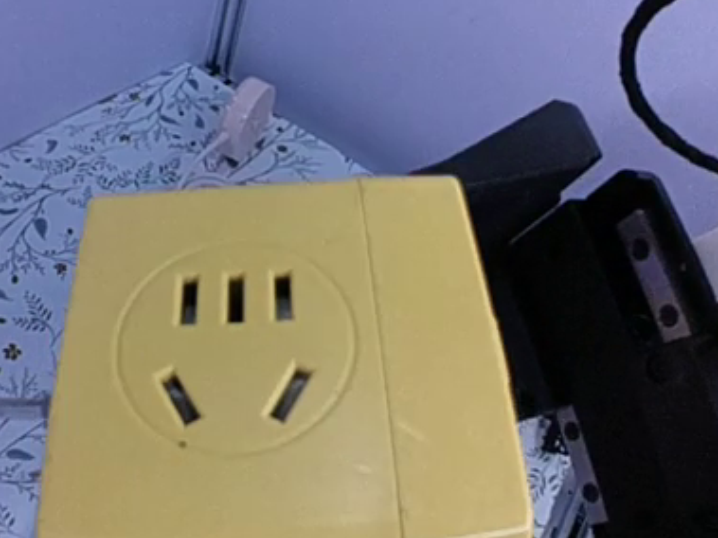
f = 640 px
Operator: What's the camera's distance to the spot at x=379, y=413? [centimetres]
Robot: 7.7cm.
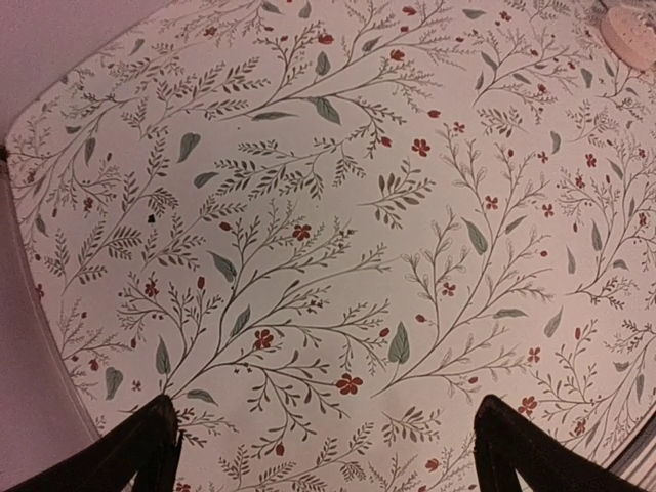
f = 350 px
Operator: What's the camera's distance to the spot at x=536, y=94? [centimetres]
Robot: 30.5cm.
